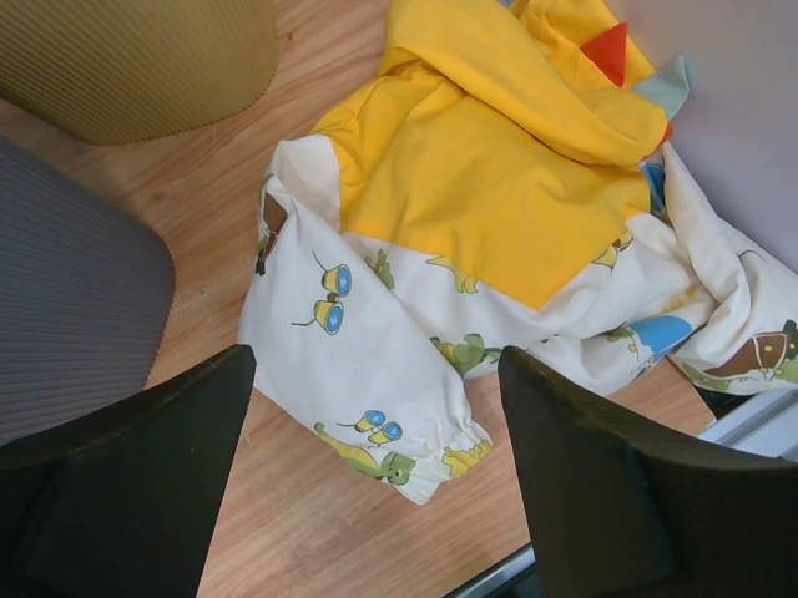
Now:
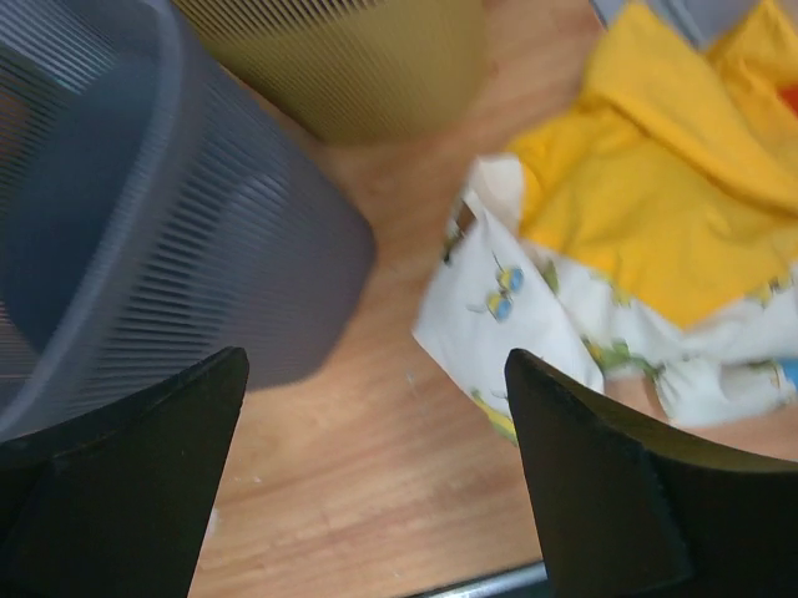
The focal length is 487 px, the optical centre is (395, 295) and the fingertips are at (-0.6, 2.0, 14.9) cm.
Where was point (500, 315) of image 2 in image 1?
[332, 327]
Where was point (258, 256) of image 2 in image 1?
out of view
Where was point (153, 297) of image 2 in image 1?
out of view
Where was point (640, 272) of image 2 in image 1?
[481, 249]
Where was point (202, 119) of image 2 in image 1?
out of view
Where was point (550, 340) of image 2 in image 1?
[395, 346]
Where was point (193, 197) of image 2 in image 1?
out of view
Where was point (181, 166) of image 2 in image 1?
out of view
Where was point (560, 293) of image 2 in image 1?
[397, 288]
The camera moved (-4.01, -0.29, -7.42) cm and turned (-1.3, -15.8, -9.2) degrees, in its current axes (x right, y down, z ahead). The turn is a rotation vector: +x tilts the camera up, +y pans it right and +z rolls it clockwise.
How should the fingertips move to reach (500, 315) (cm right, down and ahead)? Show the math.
Same point in image 1: (332, 327)
Lens distortion: small
Corrected for the turn = (332, 327) rotated by (1.3, 15.8, 9.2) degrees = (463, 316)
Parallax in x = 463 - 500 = -37 px
Pixels from centre = 463 - 395 = 68 px
Depth = (focal length * move right - pixels from centre * move ahead) / parallax = (487 * (-4.01) - 68 * (-7.42)) / (-37) = (-1952.87 - (-504.56)) / (-37) = -1448.31 / (-37) = 39.1 cm
Right of the camera = (x - centre x) * depth / focal length = (500 - 395) * 39.1 / 487 = 8.4 cm
Down from the camera = (y - centre y) * depth / focal length = (315 - 295) * 39.1 / 487 = 1.6 cm
From the fingertips = (right, down, depth) - fingertips = (8.4, 1.6, 39.1) - (-0.6, 2.0, 14.9) = (9.0, -0.4, 24.2) cm
Would closing now pinch that exact spot? no
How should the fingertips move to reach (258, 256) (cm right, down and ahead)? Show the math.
Same point in image 1: out of view, so can't triangulate
Estimated depth: about 29.7 cm
Right of the camera = (x - centre x) * depth / focal length = (258 - 395) * 29.7 / 487 = -8.4 cm
Down from the camera = (y - centre y) * depth / focal length = (256 - 295) * 29.7 / 487 = -2.4 cm
From the fingertips = (right, down, depth) - fingertips = (-8.4, -2.4, 29.7) - (-0.6, 2.0, 14.9) = (-7.8, -4.4, 14.8) cm
Would closing now pinch that exact spot? no
